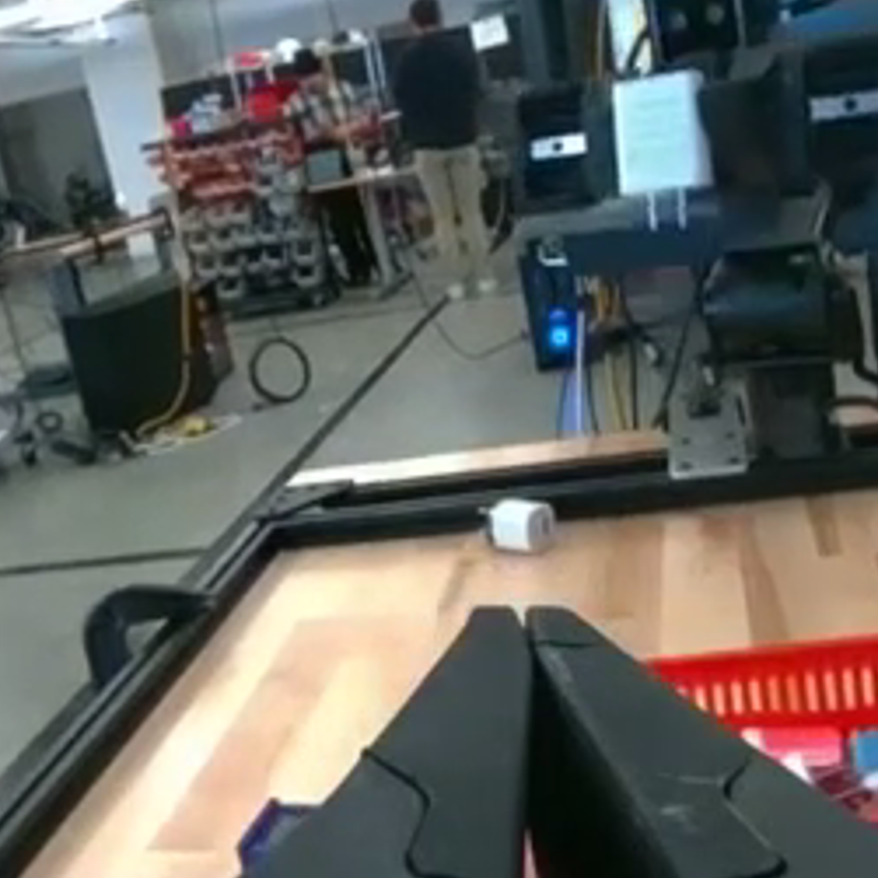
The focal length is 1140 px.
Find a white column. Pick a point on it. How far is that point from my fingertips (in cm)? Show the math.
Where the fingertips would meet: at (524, 653), depth ≈ 11.0 cm
White column: at (124, 61), depth ≈ 520.2 cm
Forward = object depth - fingertip depth = 520.2 - 11.0 = 509.2 cm
Right of the fingertips ≈ -137.1 cm
Down from the fingertips ≈ -183.2 cm
Total distance = sqrt(forward^2 + right^2 + down^2) = sqrt(509.2^2 + (-137.1)^2 + (-183.2)^2) = 558.3 cm
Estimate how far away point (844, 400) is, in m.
0.721
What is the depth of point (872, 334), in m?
1.030
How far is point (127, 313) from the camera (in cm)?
419.8
